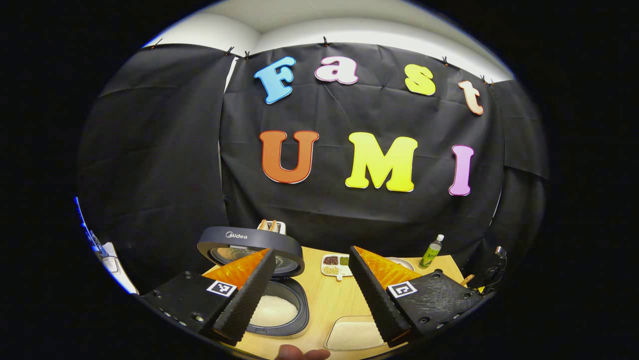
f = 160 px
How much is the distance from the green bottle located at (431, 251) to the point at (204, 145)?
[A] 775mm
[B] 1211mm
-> B
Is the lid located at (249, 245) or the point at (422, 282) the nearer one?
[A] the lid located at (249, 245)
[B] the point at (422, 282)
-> B
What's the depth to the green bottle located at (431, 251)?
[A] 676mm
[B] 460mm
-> B
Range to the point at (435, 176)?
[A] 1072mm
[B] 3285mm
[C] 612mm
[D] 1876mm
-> C
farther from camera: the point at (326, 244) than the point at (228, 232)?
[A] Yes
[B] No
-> A
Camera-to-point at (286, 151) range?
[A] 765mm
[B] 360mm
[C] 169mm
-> A
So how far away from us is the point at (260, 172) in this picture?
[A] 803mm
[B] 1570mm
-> A
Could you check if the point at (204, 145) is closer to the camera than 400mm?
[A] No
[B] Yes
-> A
